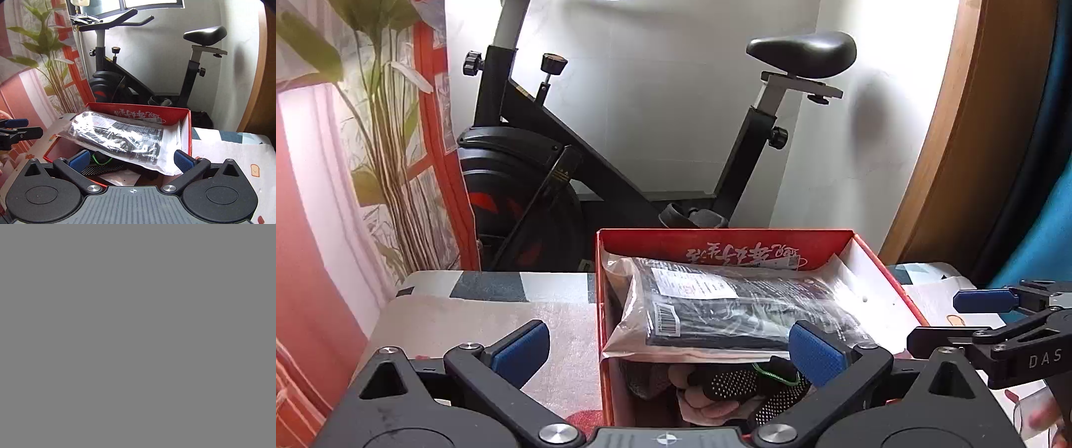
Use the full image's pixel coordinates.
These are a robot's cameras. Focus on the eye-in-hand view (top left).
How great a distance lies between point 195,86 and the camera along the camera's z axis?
37.26 inches

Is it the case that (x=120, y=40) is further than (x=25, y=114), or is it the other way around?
(x=120, y=40)

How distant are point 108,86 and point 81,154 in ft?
2.67

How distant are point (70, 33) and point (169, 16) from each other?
2.199 ft

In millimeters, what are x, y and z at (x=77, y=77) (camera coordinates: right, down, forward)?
(-319, -257, 686)

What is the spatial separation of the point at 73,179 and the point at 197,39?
708 mm

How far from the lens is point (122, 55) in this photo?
3.265ft

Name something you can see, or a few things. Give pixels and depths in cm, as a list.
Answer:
- bag (120, 134): 28.7 cm

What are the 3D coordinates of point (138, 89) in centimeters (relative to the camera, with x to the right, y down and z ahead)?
(4.7, -20.7, 83.0)

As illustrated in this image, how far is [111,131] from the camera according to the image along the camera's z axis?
0.961 feet

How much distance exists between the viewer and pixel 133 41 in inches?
34.79

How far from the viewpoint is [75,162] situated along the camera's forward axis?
0.10 metres

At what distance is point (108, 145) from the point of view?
261 millimetres

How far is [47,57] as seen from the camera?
470mm

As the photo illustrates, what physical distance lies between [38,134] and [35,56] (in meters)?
0.49

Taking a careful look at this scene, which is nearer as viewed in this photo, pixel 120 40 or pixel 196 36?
pixel 196 36

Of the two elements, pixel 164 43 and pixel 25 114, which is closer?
pixel 25 114

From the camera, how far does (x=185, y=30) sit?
27.36 inches
